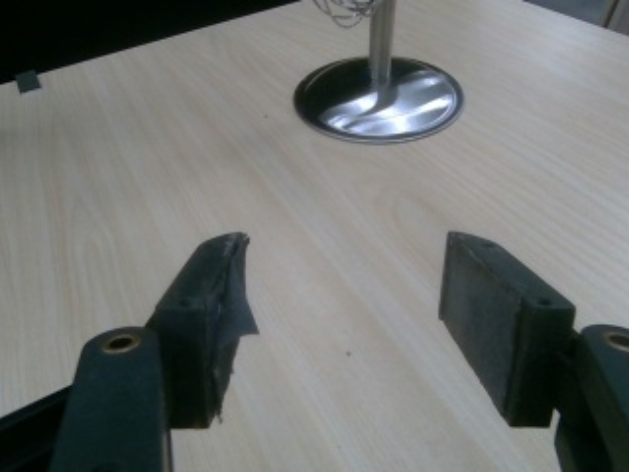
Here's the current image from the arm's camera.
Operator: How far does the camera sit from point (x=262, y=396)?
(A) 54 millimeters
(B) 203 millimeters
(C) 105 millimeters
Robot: (B)
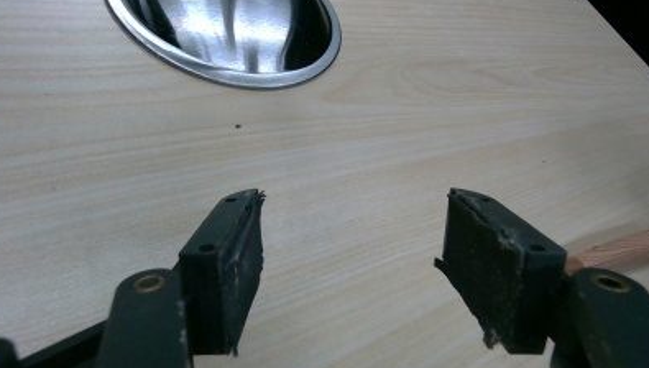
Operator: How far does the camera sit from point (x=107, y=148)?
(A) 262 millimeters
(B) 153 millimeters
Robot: (B)
